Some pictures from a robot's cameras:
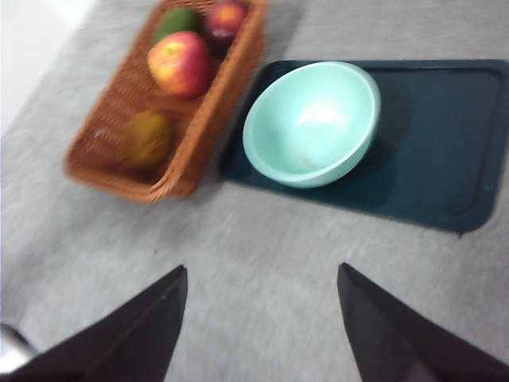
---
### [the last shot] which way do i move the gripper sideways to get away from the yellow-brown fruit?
Right.

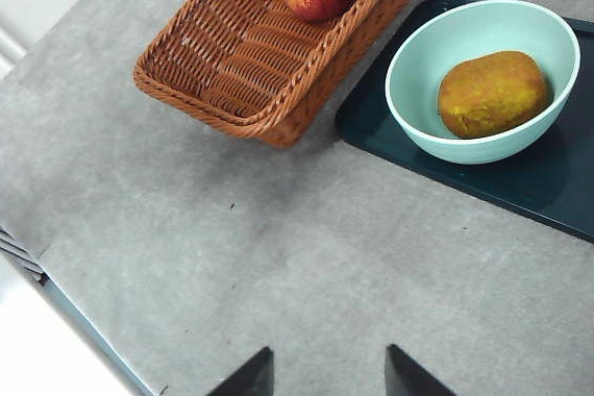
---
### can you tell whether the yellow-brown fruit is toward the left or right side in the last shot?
Right.

